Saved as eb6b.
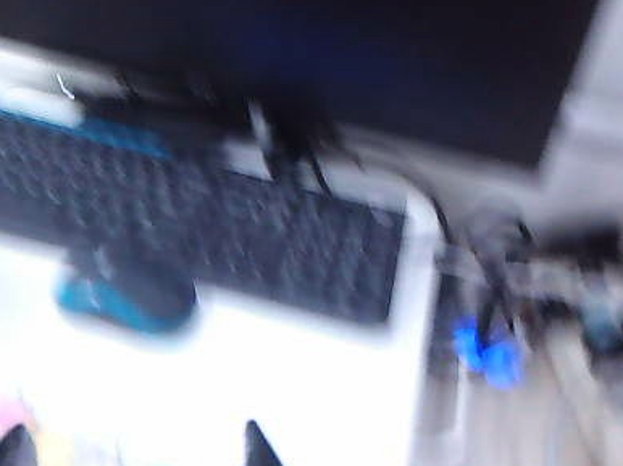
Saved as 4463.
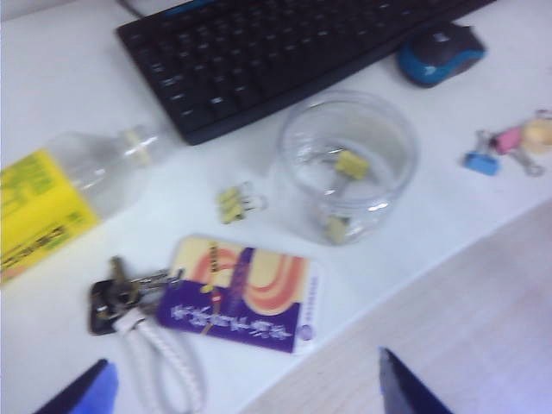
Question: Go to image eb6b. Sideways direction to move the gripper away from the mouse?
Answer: Right

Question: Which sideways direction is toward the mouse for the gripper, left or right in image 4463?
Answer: Right

